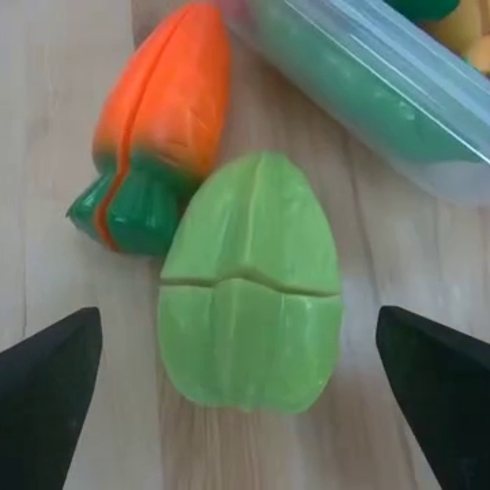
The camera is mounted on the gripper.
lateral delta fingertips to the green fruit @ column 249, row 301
3 mm to the right.
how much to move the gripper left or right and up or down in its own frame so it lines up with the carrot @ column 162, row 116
Go 21 mm to the left and 46 mm up.
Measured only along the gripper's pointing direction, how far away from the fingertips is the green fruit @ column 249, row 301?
The green fruit @ column 249, row 301 is 9 mm ahead.
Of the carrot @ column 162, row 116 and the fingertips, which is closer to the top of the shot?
The carrot @ column 162, row 116 is nearer the top of the shot than the fingertips.
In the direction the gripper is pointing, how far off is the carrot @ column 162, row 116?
Approx. 39 mm.
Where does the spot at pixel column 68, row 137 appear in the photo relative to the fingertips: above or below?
In the photo, the spot at pixel column 68, row 137 is above the fingertips.
